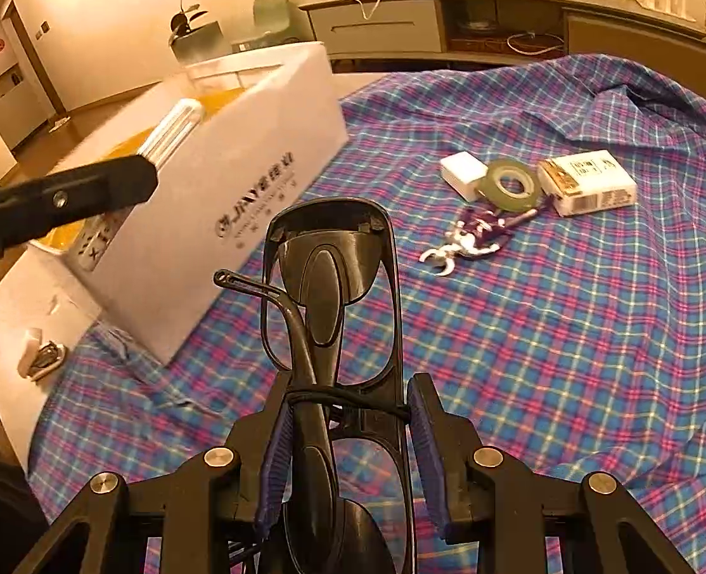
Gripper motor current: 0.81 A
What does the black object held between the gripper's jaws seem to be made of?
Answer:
It seems to be made mostly of shiny black plastic.
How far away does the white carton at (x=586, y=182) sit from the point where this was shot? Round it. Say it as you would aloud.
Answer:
twenty-six centimetres
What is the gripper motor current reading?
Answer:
0.81 A
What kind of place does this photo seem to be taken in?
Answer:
A room indoors
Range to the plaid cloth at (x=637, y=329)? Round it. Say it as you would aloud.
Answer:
twenty centimetres
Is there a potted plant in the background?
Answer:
Yes, at the upper left
